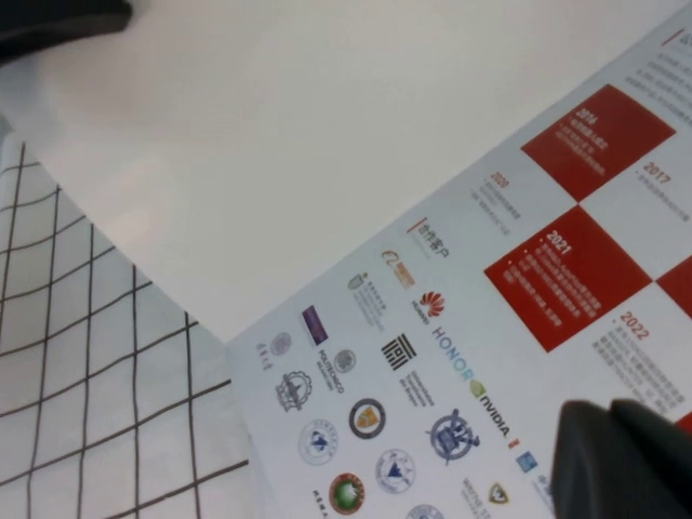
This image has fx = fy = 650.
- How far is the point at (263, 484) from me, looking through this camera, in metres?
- 0.31 metres
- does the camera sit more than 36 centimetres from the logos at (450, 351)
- No
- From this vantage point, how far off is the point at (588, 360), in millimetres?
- 256 millimetres
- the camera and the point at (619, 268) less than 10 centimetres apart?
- No
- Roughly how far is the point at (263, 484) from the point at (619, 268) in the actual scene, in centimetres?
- 19 centimetres
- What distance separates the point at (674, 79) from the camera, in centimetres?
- 29 centimetres
